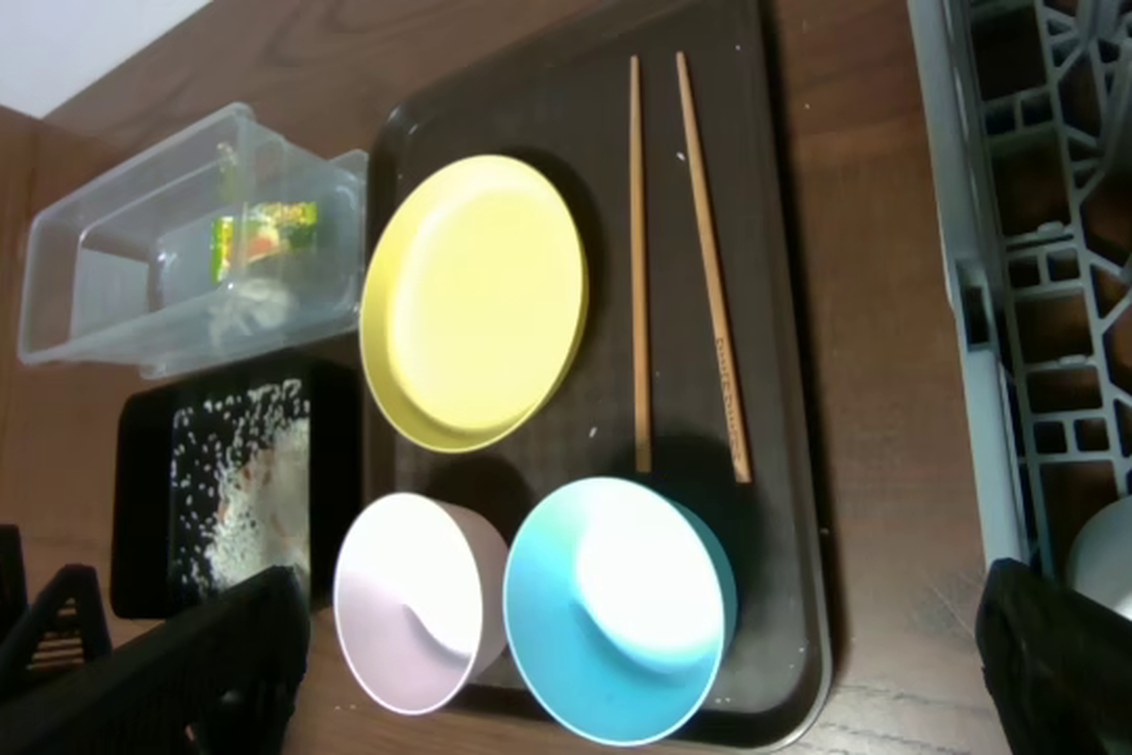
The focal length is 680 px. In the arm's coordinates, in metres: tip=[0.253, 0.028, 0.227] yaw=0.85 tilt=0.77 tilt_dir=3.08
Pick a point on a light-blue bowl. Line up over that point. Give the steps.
Light-blue bowl: pixel (619, 575)
Going straight down, the gripper lands at: (905, 527)
Gap right in the picture ≈ -0.143 m
Gap up in the picture ≈ -0.030 m
Picture right, in the arm's axes = (cos(yaw), sin(yaw)) = (cos(0.85), sin(0.85)) = (0.660, 0.751)
Picture up, in the arm's axes = (-sin(yaw), cos(yaw)) = (-0.751, 0.660)
Move = gap right × picture right + gap up × picture up = -0.143 × (0.660, 0.751) + (-0.030) × (-0.751, 0.660) = (-0.072, -0.127) m
Target = tip + move = (0.253, 0.028) + (-0.072, -0.127) = (0.181, -0.099) m
Length of the move = √((-0.072)² + (-0.127)²) = 0.146 m
Lined up before the move (within 0.02 m)? 0.146 ≥ 0.02, so no
